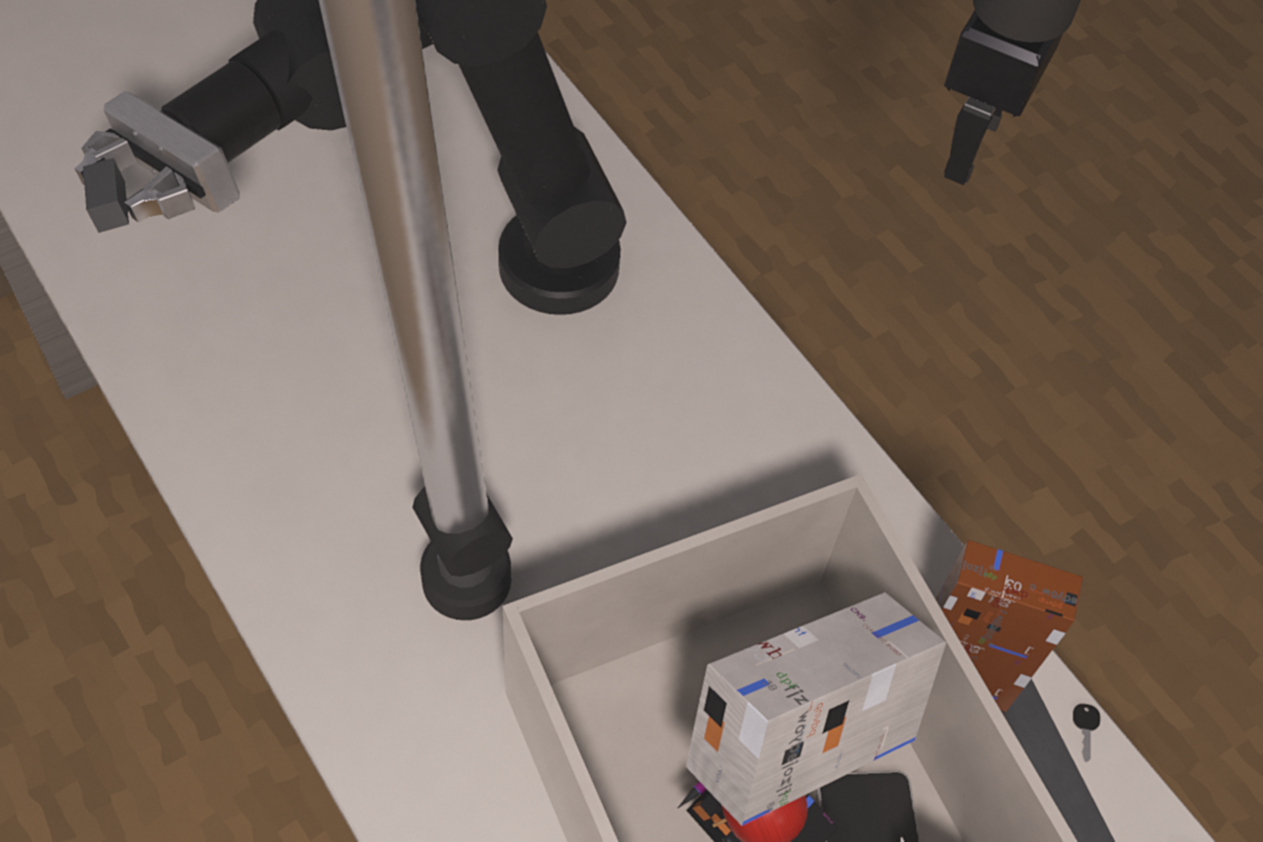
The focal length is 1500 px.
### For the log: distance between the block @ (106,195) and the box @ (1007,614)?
around 0.75 m

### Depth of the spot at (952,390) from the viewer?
around 2.29 m

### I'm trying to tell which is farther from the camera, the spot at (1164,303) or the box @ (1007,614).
the spot at (1164,303)

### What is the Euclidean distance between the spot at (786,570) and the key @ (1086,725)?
around 0.28 m

